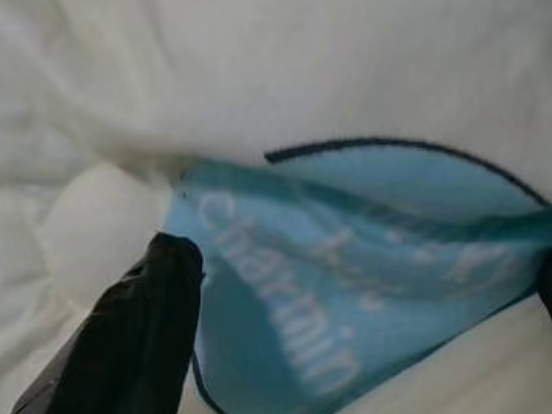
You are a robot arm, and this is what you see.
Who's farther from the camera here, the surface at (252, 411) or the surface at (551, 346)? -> the surface at (252, 411)
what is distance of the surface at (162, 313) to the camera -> 3.4 in
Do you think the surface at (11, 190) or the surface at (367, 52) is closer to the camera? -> the surface at (367, 52)
